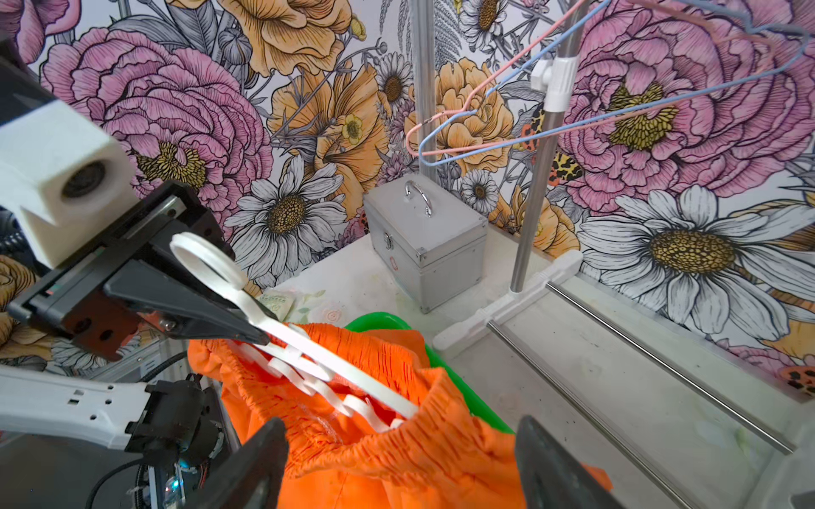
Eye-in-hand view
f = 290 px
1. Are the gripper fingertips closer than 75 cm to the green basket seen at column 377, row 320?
Yes
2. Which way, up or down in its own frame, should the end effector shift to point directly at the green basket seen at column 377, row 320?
Down
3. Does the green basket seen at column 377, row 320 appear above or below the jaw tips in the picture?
Above
